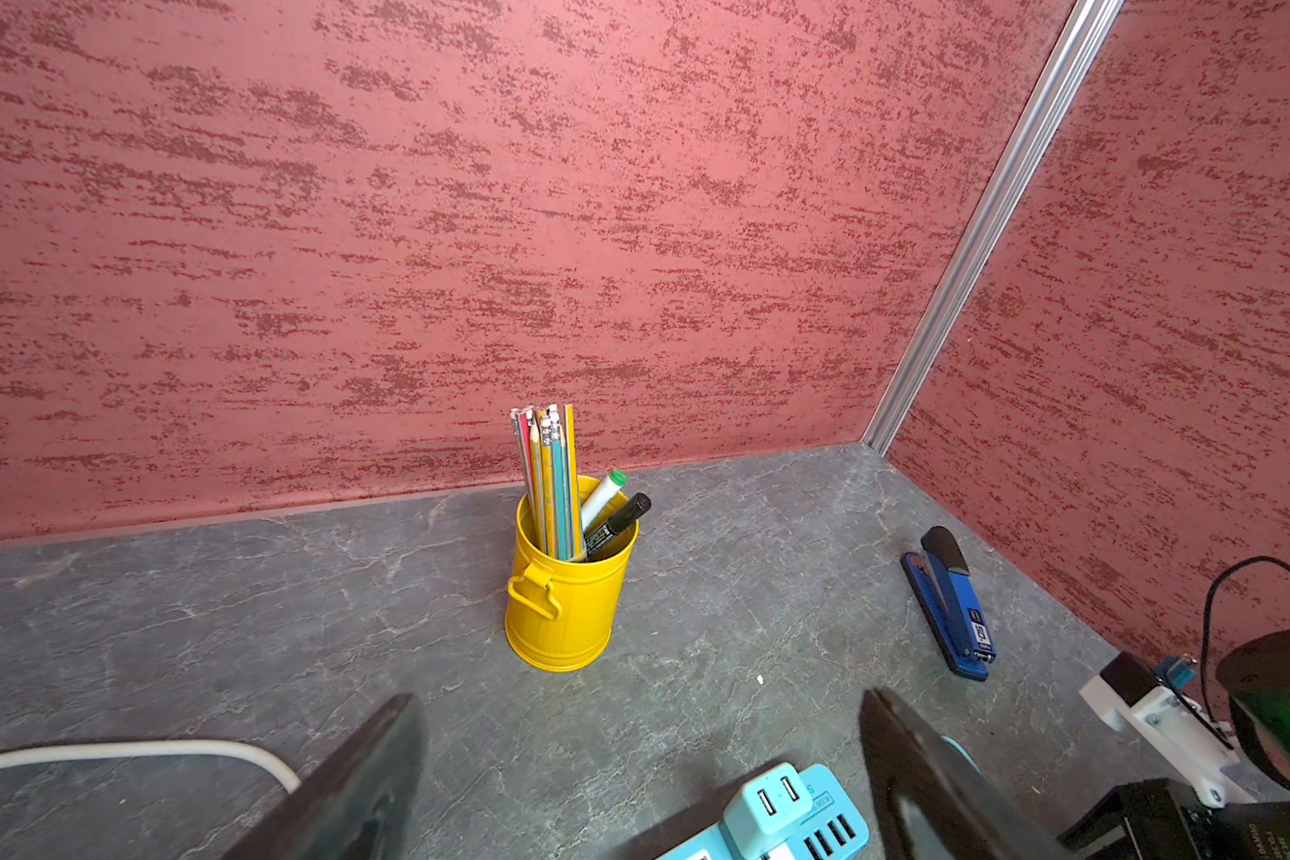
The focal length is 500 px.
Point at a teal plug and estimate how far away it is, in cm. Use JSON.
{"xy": [772, 804], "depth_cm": 28.5}
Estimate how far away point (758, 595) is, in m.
0.514
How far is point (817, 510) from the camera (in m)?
0.661
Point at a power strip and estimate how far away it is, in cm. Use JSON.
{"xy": [831, 835], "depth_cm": 32.0}
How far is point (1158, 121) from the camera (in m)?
0.561
